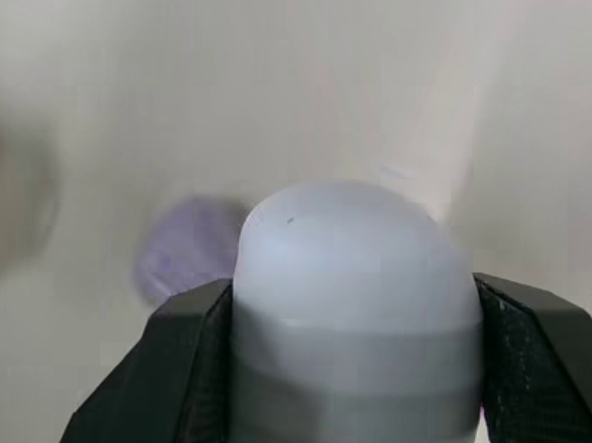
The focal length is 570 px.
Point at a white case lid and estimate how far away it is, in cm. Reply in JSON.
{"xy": [352, 367], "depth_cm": 7.7}
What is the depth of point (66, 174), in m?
0.26
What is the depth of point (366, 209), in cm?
8.6
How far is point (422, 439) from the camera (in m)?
0.08
